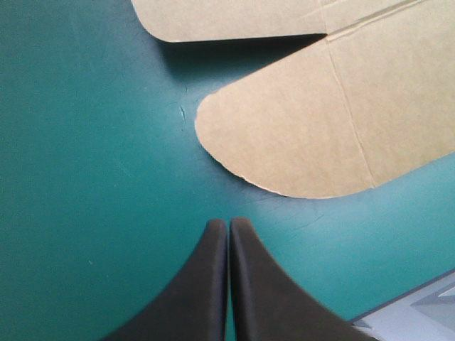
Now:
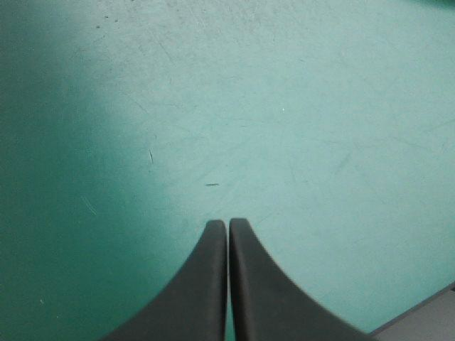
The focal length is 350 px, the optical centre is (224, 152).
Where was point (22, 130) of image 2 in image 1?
[41, 80]
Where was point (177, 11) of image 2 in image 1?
out of view
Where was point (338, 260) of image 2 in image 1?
[377, 226]
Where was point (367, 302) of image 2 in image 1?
[400, 267]
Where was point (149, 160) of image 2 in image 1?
[181, 118]
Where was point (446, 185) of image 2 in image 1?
out of view
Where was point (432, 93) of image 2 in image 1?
out of view
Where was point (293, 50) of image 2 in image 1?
out of view
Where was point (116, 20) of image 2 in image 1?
out of view
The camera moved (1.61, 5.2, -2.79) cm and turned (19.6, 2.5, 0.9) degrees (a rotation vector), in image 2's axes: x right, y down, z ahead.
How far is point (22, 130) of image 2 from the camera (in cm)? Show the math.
Match in image 1: (41, 80)
Lens distortion: small
Without the rotation = (41, 80) rotated by (-19.6, -2.5, -0.9) degrees = (23, 204)
Parallax in y = 204 − 130 = 74 px
Pixels from centre = 204 − 152 = 52 px
Depth = (focal length × move down − pixels from centre × move ahead) ÷ parallax = (350 × 5.2 − 52 × (-2.79)) ÷ 74 = (1820 − (-145.08)) ÷ 74 = 1965.08 ÷ 74 = 26.6 cm
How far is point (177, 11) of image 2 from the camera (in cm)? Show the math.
Match in image 1: out of view, so can't triangulate
Depth ≈ 32.5 cm
